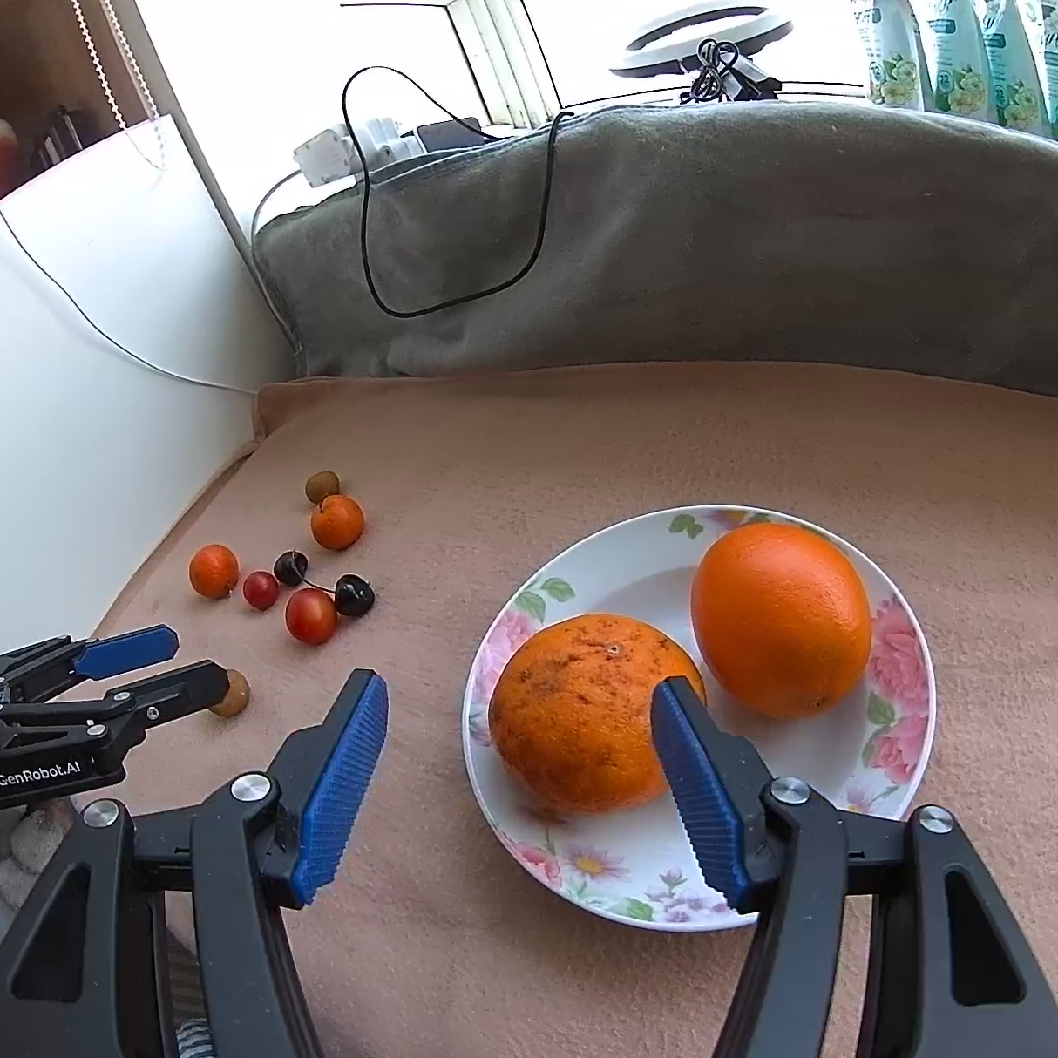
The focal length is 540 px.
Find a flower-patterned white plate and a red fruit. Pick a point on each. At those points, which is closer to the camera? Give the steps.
Flower-patterned white plate: pixel (627, 867), depth: about 14.9 cm
Red fruit: pixel (313, 615), depth: about 28.8 cm
Depths: 14.9 < 28.8
Closer to the camera: flower-patterned white plate
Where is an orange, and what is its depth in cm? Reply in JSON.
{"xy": [569, 706], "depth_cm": 15.0}
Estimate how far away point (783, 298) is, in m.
0.277
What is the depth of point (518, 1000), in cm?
13.9
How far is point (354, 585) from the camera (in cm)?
30.3
